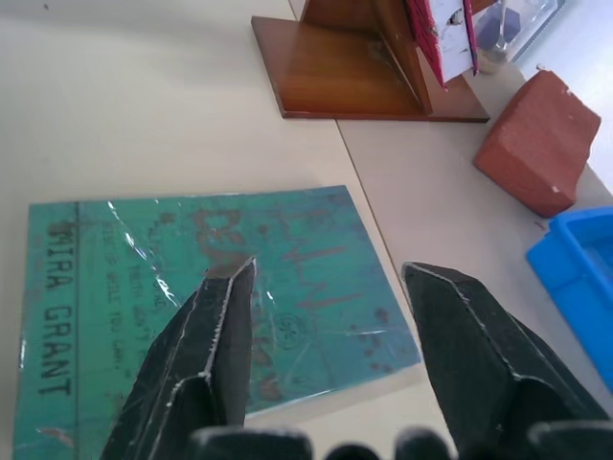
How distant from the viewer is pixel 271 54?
0.423m

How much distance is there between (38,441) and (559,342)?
0.410m

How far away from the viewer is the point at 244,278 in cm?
8.7

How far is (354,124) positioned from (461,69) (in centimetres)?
12.9

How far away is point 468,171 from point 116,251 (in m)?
0.387

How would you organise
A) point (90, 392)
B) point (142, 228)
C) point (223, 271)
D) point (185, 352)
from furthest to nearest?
1. point (142, 228)
2. point (90, 392)
3. point (223, 271)
4. point (185, 352)

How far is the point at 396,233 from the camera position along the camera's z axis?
36.0cm

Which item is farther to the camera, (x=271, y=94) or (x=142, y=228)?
(x=271, y=94)

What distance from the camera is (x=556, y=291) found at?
375 millimetres

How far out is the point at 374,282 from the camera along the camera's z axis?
0.296 meters

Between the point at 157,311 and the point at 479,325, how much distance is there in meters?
0.204

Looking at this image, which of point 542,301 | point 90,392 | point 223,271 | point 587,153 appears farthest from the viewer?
point 587,153

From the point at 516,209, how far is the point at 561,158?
0.314 ft

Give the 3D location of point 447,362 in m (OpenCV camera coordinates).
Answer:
(0.030, 0.027, 0.079)

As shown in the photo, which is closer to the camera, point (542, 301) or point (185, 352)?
point (185, 352)

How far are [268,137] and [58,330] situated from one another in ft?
0.793

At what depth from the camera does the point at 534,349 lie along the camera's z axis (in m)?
0.063

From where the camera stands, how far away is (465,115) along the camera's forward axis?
49.8 centimetres

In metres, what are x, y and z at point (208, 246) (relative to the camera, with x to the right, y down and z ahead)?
(-0.067, 0.011, 0.269)

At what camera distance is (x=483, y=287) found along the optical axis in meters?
0.077

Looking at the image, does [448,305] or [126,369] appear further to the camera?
[126,369]

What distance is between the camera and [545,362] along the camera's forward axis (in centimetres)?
6.1

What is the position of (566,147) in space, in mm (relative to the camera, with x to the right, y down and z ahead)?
(337, -107, 481)
